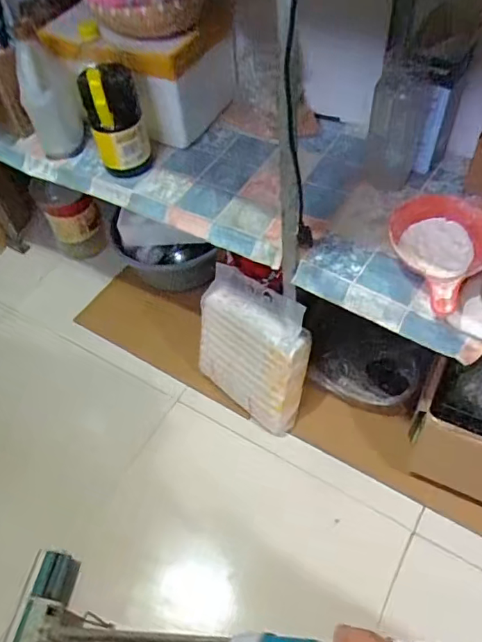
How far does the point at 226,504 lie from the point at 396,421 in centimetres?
41.4

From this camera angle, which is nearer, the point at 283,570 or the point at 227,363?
the point at 283,570

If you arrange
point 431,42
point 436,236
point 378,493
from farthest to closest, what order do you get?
point 378,493, point 436,236, point 431,42

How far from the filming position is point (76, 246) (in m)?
1.493

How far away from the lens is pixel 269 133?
1.100 m

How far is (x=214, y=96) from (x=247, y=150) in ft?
0.414

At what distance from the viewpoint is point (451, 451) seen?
41.61 inches

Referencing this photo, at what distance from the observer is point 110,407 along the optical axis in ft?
4.147

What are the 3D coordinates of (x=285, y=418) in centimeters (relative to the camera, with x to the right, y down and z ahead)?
(9.8, 21.5, 111.3)

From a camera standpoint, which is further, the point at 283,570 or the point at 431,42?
the point at 283,570

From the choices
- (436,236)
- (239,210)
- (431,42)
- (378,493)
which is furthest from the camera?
(378,493)

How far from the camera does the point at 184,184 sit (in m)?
1.012

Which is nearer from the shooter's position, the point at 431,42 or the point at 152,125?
the point at 431,42

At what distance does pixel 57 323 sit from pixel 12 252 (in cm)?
29.2

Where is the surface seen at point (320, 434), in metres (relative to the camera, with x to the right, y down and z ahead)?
(0.179, 0.256, 1.136)

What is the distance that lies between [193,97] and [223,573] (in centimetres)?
97.6

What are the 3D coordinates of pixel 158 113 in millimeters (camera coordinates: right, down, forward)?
(-179, -447, 1086)

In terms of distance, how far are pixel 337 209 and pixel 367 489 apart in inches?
23.19

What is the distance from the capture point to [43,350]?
133.7 cm

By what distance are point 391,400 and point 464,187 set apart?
470 millimetres

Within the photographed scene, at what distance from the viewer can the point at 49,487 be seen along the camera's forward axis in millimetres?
1194

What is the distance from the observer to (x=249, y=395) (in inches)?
44.54

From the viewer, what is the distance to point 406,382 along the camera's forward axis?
110.9 cm
